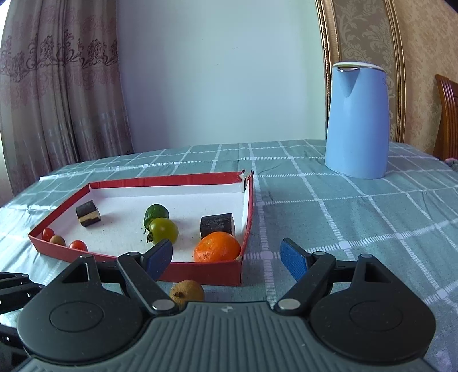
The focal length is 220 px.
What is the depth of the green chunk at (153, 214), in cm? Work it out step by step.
True size ~ 3.4 cm
Edges: (143, 220), (166, 208)
Size in the image = sqrt((166 - 143)**2 + (220 - 208)**2) = 26 px
Distance from the camera = focal length * true size / size in the image = 220 * 3.4 / 26 = 28.8 cm
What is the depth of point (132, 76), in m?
1.15
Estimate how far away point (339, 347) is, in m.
0.04
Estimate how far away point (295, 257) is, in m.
0.11
